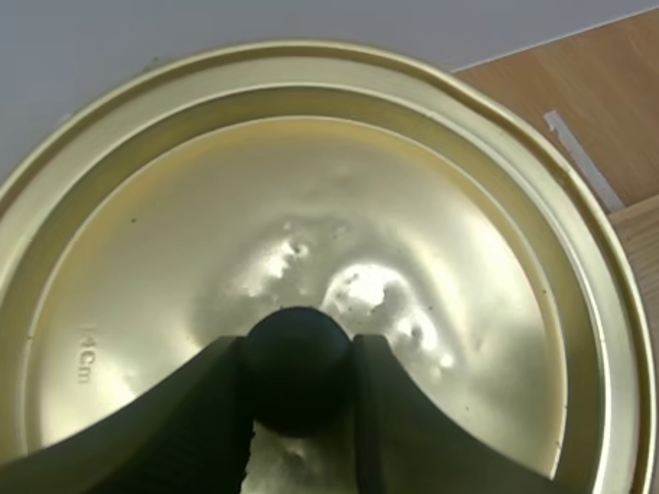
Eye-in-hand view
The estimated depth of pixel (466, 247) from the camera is 14.2 cm.
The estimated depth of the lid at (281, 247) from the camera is 14.2 cm.
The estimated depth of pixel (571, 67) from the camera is 41.7 cm.
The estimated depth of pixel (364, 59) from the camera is 14.5 cm.
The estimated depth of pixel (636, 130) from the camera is 39.4 cm.
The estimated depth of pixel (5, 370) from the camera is 13.7 cm.
